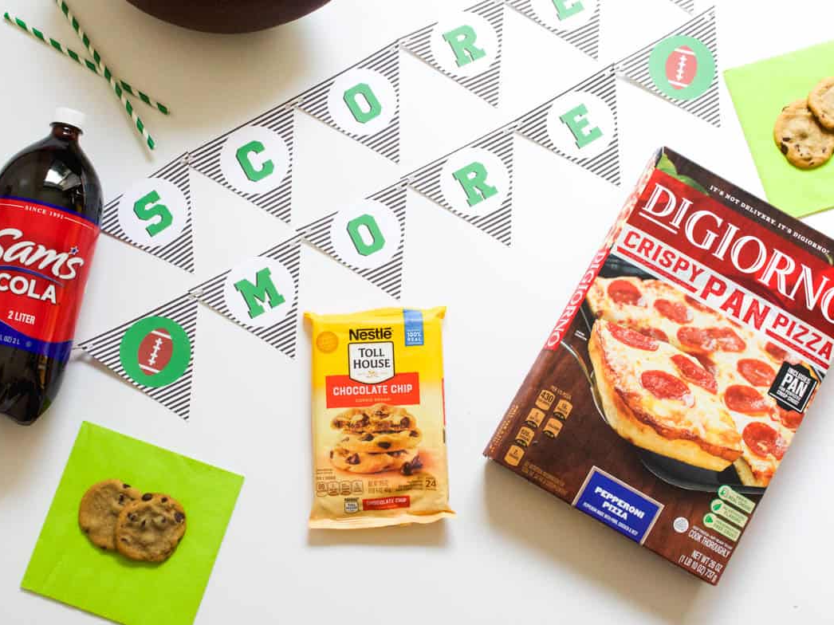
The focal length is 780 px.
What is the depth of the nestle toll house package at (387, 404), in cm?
98.5
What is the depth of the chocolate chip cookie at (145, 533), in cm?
94.6
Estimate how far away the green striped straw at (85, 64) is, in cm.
99.3
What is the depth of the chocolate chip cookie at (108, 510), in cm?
94.6
